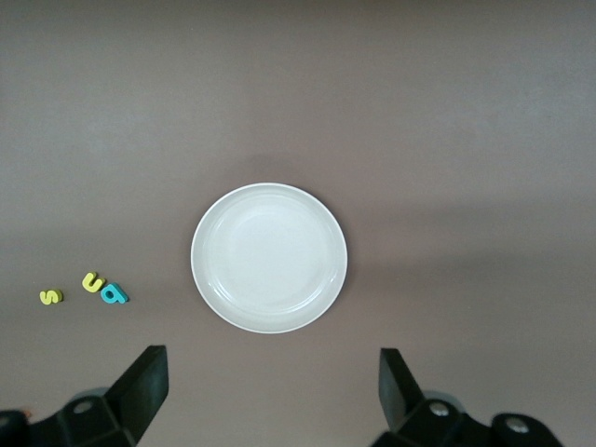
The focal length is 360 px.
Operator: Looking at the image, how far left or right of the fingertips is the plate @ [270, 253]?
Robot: 1.0 inches left
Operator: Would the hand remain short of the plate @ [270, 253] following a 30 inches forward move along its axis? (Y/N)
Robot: N
